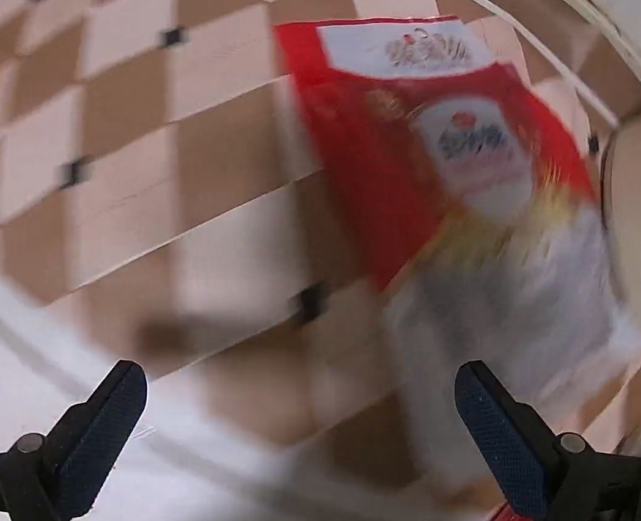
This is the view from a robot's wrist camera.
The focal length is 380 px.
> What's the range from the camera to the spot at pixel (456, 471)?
About 15.1 cm from the camera.
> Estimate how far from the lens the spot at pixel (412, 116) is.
Looks like 16.1 cm.
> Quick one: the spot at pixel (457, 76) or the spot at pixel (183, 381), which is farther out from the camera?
The farther one is the spot at pixel (457, 76).
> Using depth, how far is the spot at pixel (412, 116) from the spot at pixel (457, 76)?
Roughly 4.0 cm in a straight line.
